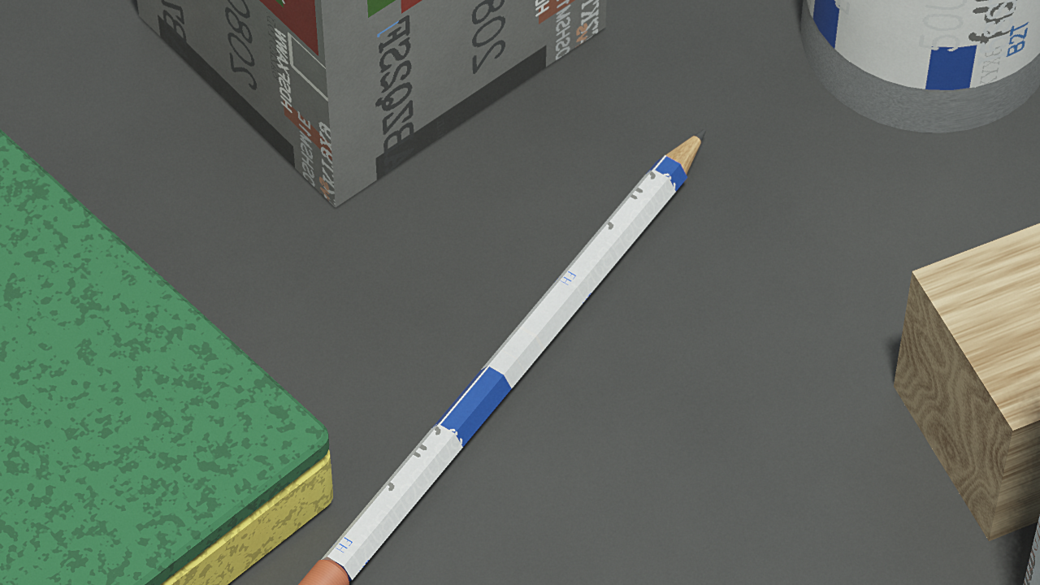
[INFO] the pencil at pixel <503, 370> z distance from camera: 711 mm
[INFO] distance camera to the spot at <184, 459>: 677 mm
[INFO] the spot at <67, 316> distance from lens: 696 mm
[INFO] distance camera to the spot at <899, 350>: 706 mm
[INFO] range to the spot at <926, 293>: 681 mm
[INFO] distance from the pencil at pixel <503, 370> to the spot at <926, 293>: 90 mm
[INFO] measured distance the spot at <184, 459> to the spot at <67, 316>: 42 mm
